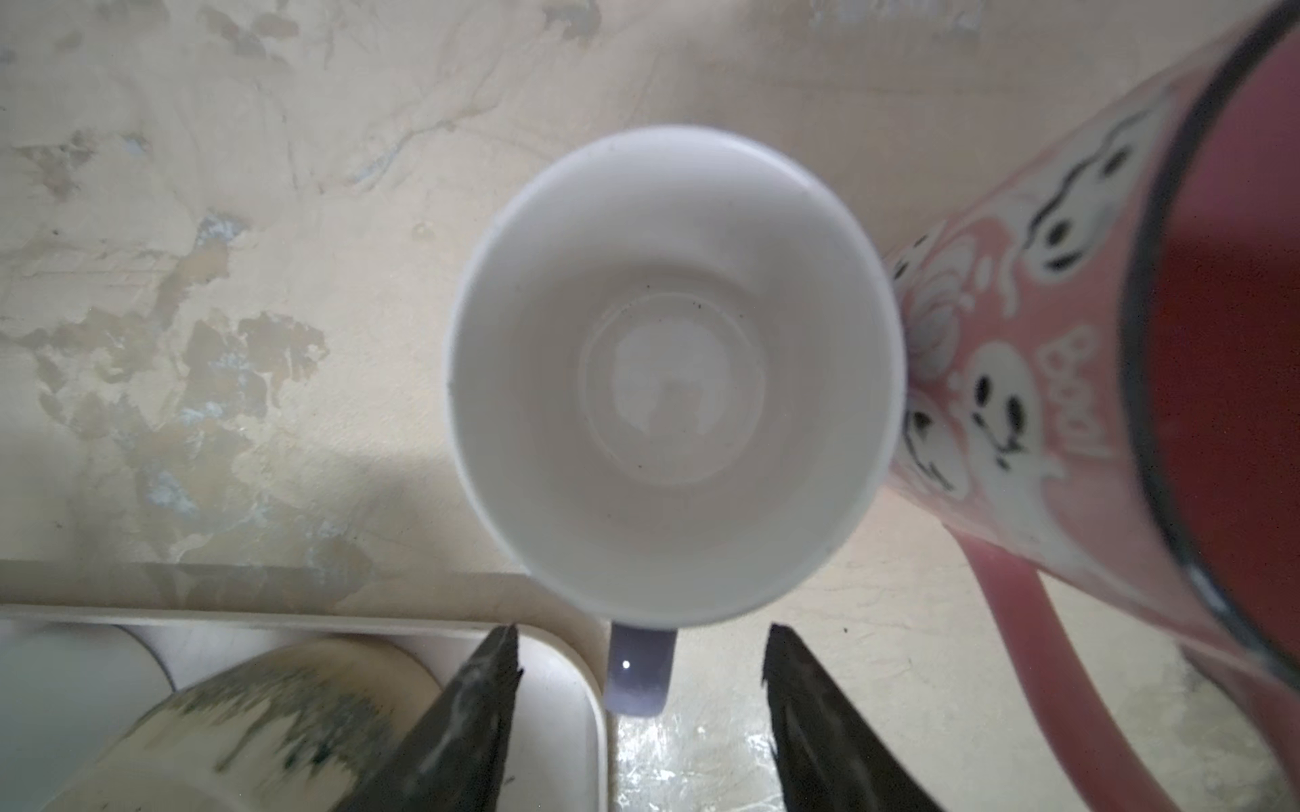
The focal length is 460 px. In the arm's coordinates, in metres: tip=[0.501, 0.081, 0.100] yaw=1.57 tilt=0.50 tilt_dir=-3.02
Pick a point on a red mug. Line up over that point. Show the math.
Red mug: pixel (1099, 302)
Where the gripper would land: (646, 654)
Error right in the image ≈ 0.056 m
Error up in the image ≈ 0.060 m
Image right, in the arm's axes = (cos(yaw), sin(yaw)) = (cos(1.57), sin(1.57)) = (0.001, 1.000)
Image up, in the arm's axes = (-sin(yaw), cos(yaw)) = (-1.000, 0.001)
Move = error right × image right + error up × image up = 0.056 × (0.001, 1.000) + 0.060 × (-1.000, 0.001) = (-0.060, 0.056) m
Target = tip + move = (0.501, 0.081) + (-0.060, 0.056) = (0.441, 0.137) m
Distance to move = √((-0.060)² + 0.056²) = 0.082 m
Lined up before moving (within 0.02 m)? 0.082 ≥ 0.02, so no
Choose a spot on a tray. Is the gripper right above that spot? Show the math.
Tray: pixel (557, 762)
Where the gripper would land: (646, 654)
Error right in the image ≈ -0.039 m
Error up in the image ≈ -0.076 m
Image right, in the arm's axes = (cos(yaw), sin(yaw)) = (cos(1.57), sin(1.57)) = (0.001, 1.000)
Image up, in the arm's axes = (-sin(yaw), cos(yaw)) = (-1.000, 0.001)
Move = error right × image right + error up × image up = -0.039 × (0.001, 1.000) + (-0.076) × (-1.000, 0.001) = (0.076, -0.039) m
Target = tip + move = (0.501, 0.081) + (0.076, -0.039) = (0.577, 0.042) m
Distance to move = √(0.076² + (-0.039)²) = 0.085 m
Lined up (within 0.02 m)? 0.085 ≥ 0.02, so no
